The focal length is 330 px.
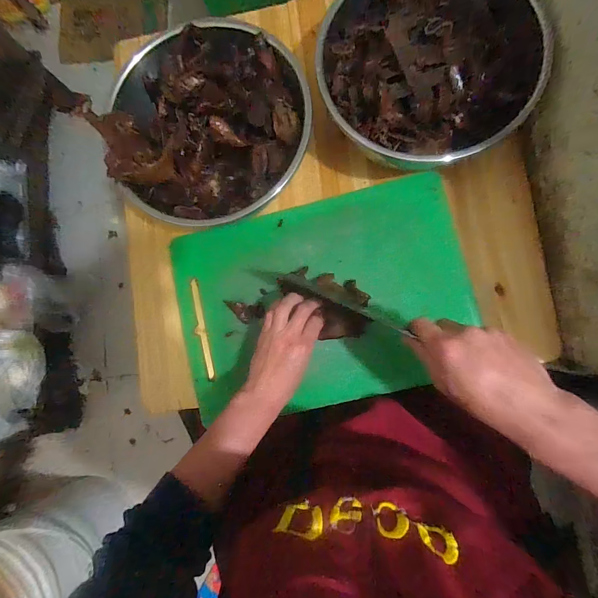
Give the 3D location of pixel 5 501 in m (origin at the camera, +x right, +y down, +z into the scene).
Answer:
(-0.964, 0.663, 1.079)

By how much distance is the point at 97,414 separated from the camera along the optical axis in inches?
48.22

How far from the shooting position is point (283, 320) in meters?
0.45

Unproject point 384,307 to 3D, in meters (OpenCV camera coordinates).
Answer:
(0.126, 0.012, 0.487)

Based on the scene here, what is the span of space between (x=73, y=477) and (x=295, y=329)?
4.105 ft

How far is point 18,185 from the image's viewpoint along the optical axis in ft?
3.19

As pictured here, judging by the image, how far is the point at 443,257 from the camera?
0.49 metres

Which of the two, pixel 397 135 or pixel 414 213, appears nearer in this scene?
pixel 397 135

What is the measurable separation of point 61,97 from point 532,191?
145.7 cm

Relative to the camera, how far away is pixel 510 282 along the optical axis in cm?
51.0

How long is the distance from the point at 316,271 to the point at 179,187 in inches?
9.93

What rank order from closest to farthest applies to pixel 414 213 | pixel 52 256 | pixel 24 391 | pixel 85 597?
pixel 85 597, pixel 414 213, pixel 24 391, pixel 52 256

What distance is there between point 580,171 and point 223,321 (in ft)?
1.77

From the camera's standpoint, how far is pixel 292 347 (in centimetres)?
43.9

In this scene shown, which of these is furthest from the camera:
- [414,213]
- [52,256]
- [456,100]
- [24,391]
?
[52,256]

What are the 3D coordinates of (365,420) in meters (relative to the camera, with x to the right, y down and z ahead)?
(0.098, 0.179, 0.486)

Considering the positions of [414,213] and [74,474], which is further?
[74,474]

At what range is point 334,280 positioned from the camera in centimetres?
51.8

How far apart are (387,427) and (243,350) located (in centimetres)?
24.8

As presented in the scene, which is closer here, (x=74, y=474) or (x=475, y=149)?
(x=475, y=149)

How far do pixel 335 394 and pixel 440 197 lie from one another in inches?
13.56

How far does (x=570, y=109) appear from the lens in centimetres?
42.4

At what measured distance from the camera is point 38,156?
1.09 m
